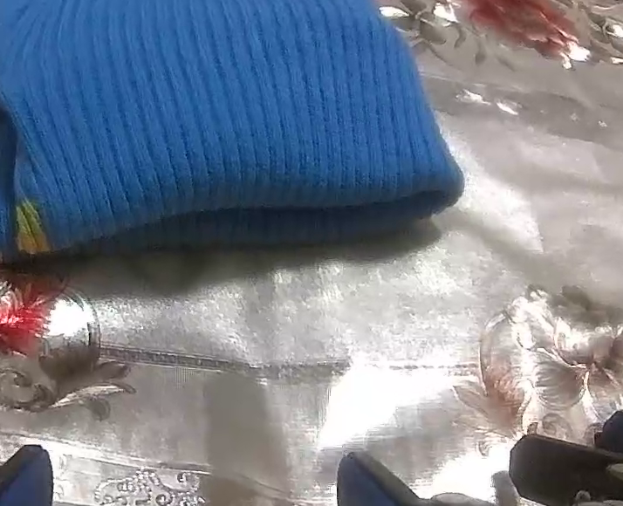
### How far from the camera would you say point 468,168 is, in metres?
~0.278m

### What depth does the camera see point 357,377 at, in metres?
~0.207m

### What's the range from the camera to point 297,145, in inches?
~8.4in

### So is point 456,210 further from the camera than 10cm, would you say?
yes

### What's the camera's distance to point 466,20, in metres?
~0.368m

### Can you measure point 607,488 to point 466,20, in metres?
~0.300m

